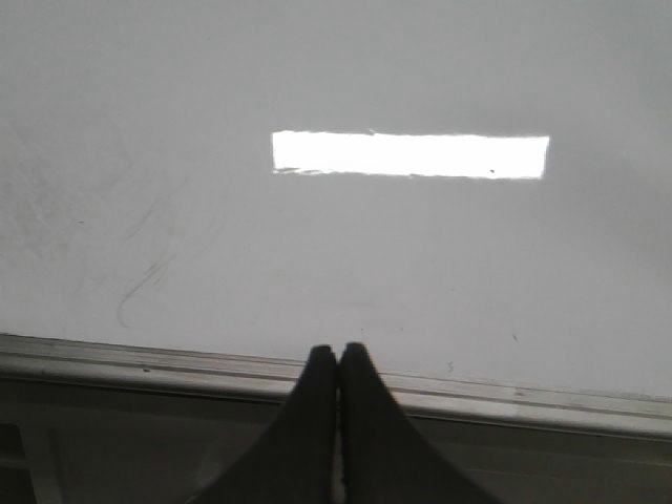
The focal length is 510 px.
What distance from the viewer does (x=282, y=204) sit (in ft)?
1.000

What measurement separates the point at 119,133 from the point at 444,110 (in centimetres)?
20.3

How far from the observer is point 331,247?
0.295 metres

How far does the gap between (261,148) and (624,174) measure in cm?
21.3

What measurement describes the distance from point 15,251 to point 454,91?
28.0 cm

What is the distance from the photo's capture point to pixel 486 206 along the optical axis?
298 millimetres

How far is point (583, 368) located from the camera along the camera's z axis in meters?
0.268

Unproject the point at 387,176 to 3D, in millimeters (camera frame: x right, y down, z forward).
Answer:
(29, -38, 307)

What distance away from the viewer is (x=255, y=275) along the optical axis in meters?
0.292

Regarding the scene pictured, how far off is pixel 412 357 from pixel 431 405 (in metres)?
0.026

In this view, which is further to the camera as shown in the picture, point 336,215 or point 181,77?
point 181,77

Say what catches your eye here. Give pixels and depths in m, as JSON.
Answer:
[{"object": "long ceiling light", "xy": [410, 154], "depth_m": 0.310}]

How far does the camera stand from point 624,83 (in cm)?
31.6

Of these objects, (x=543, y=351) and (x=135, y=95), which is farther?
(x=135, y=95)

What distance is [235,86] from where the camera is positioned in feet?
1.083

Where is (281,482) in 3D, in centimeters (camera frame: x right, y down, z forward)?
(-0.7, 3.0, 6.5)

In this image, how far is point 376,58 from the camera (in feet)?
1.088

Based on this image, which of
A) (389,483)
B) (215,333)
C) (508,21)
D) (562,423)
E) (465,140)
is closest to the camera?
(389,483)
